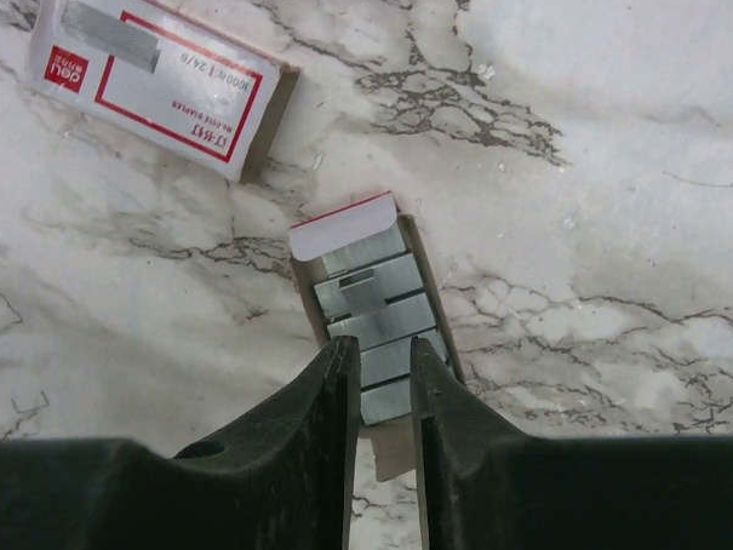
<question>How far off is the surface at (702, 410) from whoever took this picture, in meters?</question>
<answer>0.180</answer>
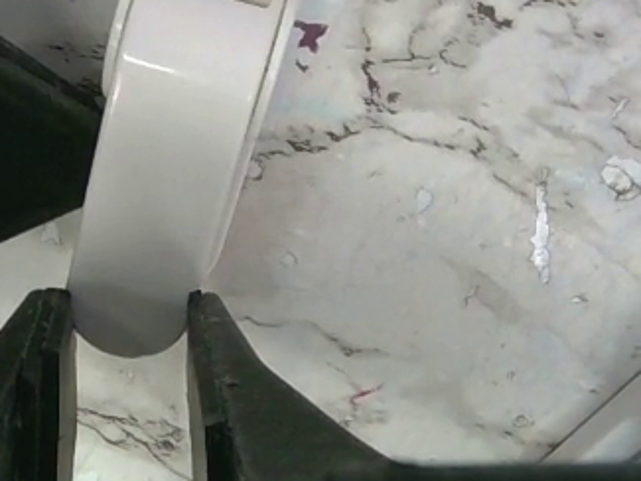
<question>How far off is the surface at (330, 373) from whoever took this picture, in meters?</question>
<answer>0.186</answer>
